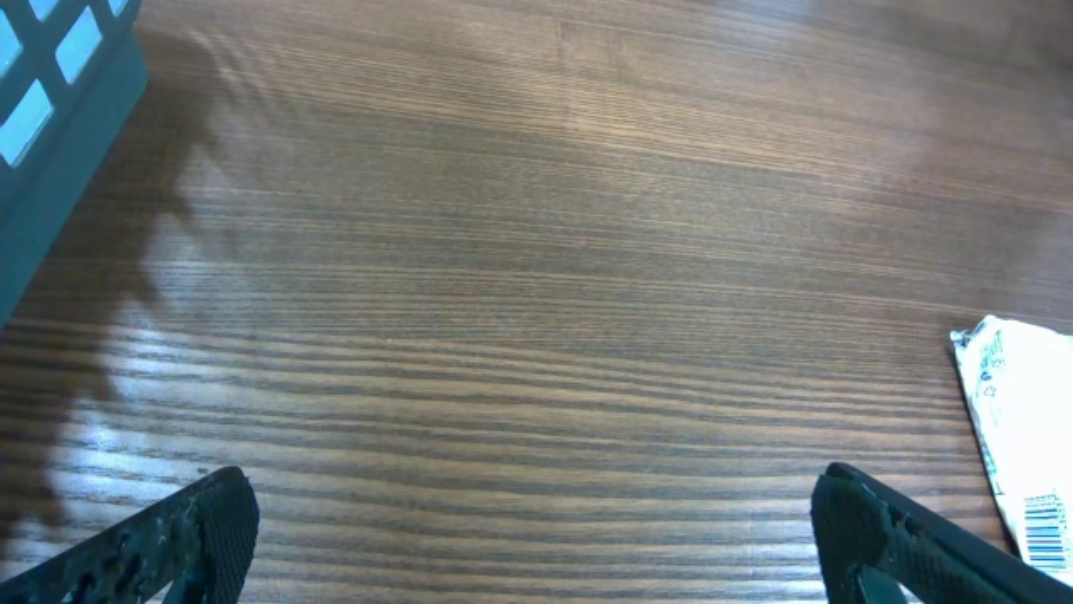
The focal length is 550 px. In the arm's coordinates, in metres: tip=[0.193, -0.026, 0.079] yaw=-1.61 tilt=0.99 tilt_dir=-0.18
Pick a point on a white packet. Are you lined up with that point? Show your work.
White packet: pixel (1015, 358)
Going straight down, the gripper lands at: (471, 551)
Offset right in the image ≈ 0.237 m
Offset up in the image ≈ 0.082 m
Image right, in the arm's axes = (cos(yaw), sin(yaw)) = (cos(-1.61), sin(-1.61)) = (-0.039, -0.999)
Image up, in the arm's axes = (-sin(yaw), cos(yaw)) = (0.999, -0.039)
Move = offset right × image right + offset up × image up = 0.237 × (-0.039, -0.999) + 0.082 × (0.999, -0.039) = (0.073, -0.240) m
Goal = tip + move = (0.193, -0.026) + (0.073, -0.240) = (0.266, -0.266) m
Length of the move = √(0.073² + (-0.240)²) = 0.251 m
Lined up (within 0.02 m)? 0.251 ≥ 0.02, so no
